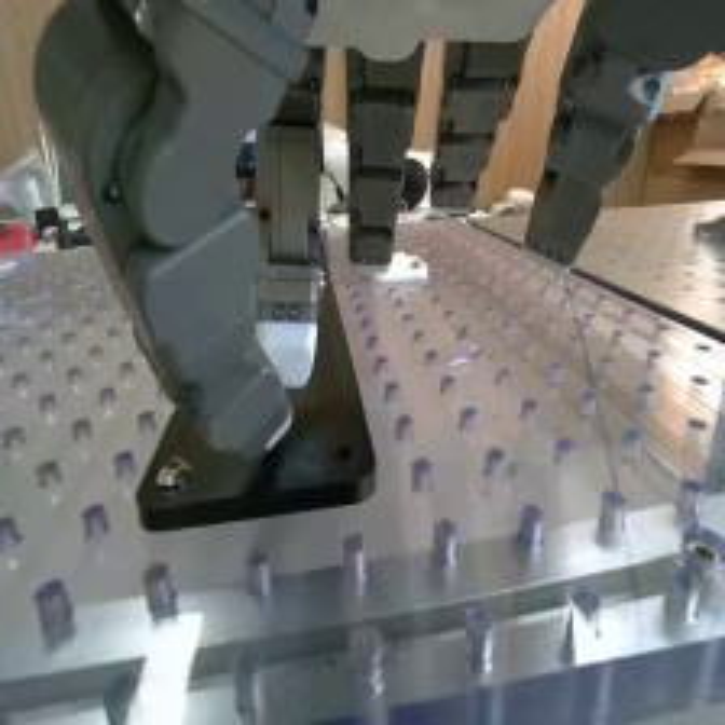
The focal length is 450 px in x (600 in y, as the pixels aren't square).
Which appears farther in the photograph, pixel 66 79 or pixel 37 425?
pixel 37 425

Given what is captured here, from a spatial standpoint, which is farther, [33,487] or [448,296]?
[448,296]

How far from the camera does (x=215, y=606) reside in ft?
0.35

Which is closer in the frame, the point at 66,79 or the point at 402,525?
the point at 66,79

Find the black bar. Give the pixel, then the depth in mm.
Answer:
[331, 422], 154 mm

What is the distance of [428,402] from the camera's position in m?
0.18

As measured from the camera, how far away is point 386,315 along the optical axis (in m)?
0.27

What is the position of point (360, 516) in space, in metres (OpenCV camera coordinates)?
(-0.002, 0.034, 0.129)

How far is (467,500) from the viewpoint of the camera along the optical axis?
0.437ft

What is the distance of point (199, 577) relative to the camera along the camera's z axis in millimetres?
114

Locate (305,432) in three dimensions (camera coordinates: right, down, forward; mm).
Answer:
(-21, 18, 151)

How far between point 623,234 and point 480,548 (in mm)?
425

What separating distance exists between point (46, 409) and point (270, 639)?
150 millimetres

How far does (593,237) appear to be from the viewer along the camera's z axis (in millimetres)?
443

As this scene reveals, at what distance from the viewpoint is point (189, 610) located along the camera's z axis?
0.11 meters

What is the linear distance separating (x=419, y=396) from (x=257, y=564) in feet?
0.30

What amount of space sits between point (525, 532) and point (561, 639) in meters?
0.03

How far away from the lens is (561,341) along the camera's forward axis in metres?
0.23
